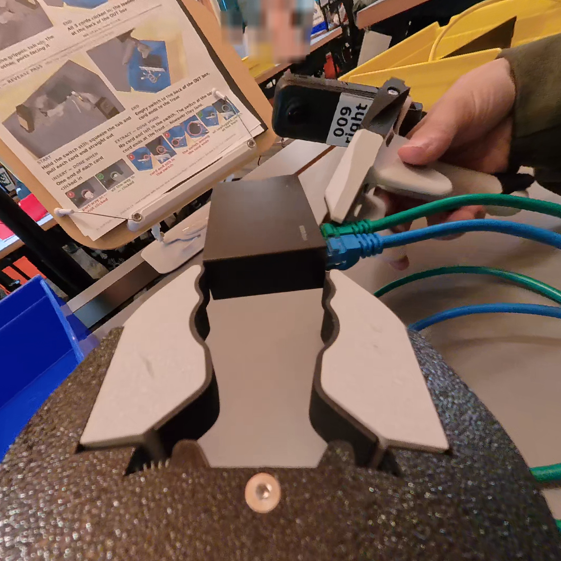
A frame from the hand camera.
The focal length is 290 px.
<question>In this photo, does the spot at pixel (271, 416) lie less than 10 inches from the point the shot was taken from? Yes or no?</question>
<answer>Yes.</answer>
<question>In this photo, does the spot at pixel (3, 59) lie less than 30 inches from the point the shot was taken from? Yes or no?</question>
<answer>Yes.</answer>
<question>In this photo, does the spot at pixel (464, 323) lie less than 4 inches from the point the shot was taken from? Yes or no?</question>
<answer>No.</answer>
<question>In this photo, does the spot at pixel (341, 56) lie less than 300 inches from the point the shot was taken from? Yes or no?</question>
<answer>Yes.</answer>
<question>In this photo, does the spot at pixel (359, 428) lie less than 5.4 inches from the point the shot was taken from? Yes or no?</question>
<answer>Yes.</answer>
<question>In this photo, does the spot at pixel (330, 371) lie less than 2 inches from the point the shot was taken from? Yes or no?</question>
<answer>No.</answer>
